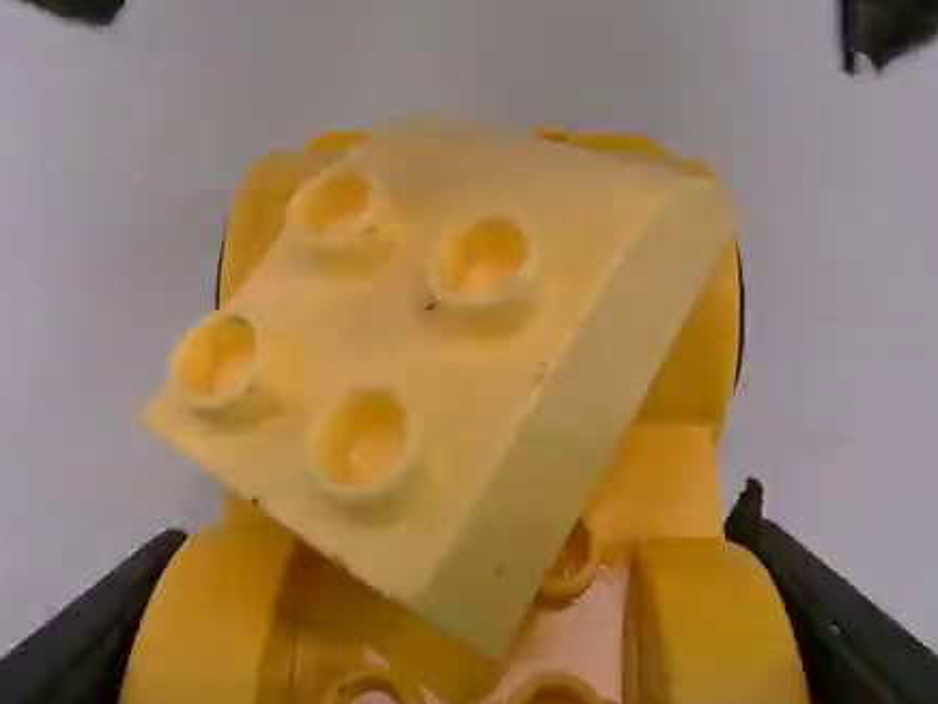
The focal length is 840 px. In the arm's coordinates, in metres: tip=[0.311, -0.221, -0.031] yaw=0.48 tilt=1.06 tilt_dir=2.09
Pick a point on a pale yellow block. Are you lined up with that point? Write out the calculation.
Pale yellow block: at (485, 367)
Going straight down, the gripper lands at: (463, 571)
Error right in the image ≈ 0.004 m
Error up in the image ≈ 0.006 m
Image right, in the arm's axes = (cos(yaw), sin(yaw)) = (cos(0.48), sin(0.48)) = (0.887, 0.462)
Image up, in the arm's axes = (-sin(yaw), cos(yaw)) = (-0.462, 0.887)
Move = error right * image right + error up * image up = 0.004 * (0.887, 0.462) + 0.006 * (-0.462, 0.887) = (0.001, 0.007) m
New position = tip + move = (0.311, -0.221) + (0.001, 0.007) = (0.312, -0.214) m
Length of the move = sqrt(0.001^2 + 0.007^2) = 0.007 m
Lined up (within 0.02 m)? 0.007 < 0.02, so yes
